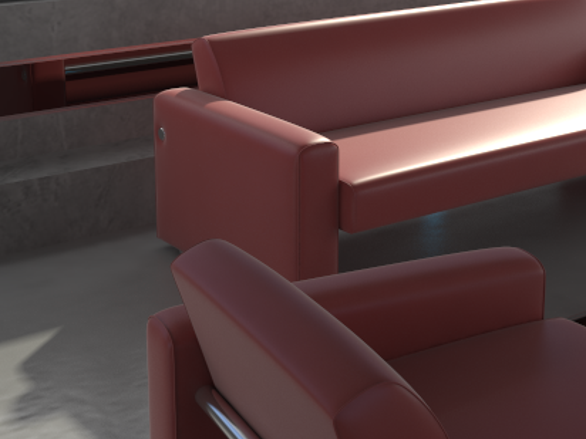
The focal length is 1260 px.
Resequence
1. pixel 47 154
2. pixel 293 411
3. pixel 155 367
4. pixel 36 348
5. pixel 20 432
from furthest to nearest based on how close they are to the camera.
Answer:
pixel 47 154
pixel 36 348
pixel 20 432
pixel 155 367
pixel 293 411

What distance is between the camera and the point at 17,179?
17.0ft

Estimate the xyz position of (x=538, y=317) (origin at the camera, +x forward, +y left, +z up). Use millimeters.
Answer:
(3290, -639, -255)

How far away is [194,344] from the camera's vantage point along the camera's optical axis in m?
2.87

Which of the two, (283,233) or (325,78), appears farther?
(325,78)

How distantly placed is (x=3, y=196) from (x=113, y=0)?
102 cm

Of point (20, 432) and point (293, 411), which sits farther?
point (20, 432)

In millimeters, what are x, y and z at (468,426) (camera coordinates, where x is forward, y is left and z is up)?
(2764, -381, -447)

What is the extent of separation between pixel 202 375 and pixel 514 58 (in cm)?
336

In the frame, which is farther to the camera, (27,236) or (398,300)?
(27,236)

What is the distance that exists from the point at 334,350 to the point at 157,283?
108 inches

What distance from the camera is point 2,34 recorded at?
5.29 metres

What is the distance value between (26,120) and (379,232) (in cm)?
159

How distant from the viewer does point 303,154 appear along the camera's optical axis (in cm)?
431

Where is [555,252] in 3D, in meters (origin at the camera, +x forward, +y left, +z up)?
(5.20, -1.09, -0.14)

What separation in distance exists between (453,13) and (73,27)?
67.0 inches

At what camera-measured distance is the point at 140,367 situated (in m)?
4.23

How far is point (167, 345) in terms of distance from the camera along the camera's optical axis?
2869mm

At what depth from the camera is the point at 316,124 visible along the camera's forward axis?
5222 millimetres

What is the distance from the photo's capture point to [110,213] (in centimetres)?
546

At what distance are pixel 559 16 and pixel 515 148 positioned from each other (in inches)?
57.9

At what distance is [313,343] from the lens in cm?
227

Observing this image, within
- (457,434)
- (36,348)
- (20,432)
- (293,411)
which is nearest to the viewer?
(293,411)
